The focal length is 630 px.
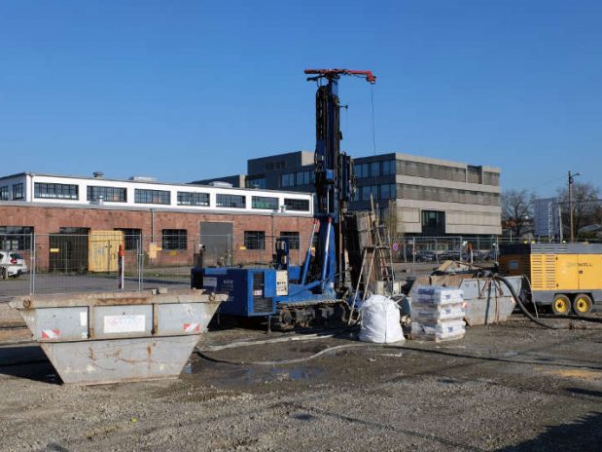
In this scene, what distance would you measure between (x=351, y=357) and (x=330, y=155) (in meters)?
6.13

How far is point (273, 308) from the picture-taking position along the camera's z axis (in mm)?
14338

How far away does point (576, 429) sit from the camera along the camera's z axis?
6696mm

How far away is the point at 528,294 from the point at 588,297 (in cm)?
209

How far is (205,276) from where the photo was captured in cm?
1517

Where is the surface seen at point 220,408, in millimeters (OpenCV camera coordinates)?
(-996, 2253, 7747)

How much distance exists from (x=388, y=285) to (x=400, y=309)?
3.96 feet

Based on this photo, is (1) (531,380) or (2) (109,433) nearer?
(2) (109,433)

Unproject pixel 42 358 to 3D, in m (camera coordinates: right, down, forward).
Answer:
(-4.68, 2.40, 11.43)

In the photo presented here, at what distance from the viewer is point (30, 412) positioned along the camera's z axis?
7.63 m

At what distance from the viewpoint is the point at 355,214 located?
639 inches

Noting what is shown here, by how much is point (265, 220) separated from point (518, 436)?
47.9 metres

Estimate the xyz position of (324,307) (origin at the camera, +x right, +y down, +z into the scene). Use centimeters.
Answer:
(58, 200, 1540)

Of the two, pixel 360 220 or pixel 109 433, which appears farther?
pixel 360 220

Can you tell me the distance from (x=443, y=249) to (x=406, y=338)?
32882 millimetres

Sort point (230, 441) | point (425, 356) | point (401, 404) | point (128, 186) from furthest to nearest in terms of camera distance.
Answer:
1. point (128, 186)
2. point (425, 356)
3. point (401, 404)
4. point (230, 441)

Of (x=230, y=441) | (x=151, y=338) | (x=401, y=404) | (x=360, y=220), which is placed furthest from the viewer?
(x=360, y=220)

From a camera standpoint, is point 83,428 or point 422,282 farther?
point 422,282

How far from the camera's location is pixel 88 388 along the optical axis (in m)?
9.06

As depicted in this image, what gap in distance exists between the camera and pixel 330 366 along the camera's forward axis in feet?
34.5

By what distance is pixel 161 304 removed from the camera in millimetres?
9699

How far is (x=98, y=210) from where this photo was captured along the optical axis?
147 ft

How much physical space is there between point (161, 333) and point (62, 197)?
46.9m
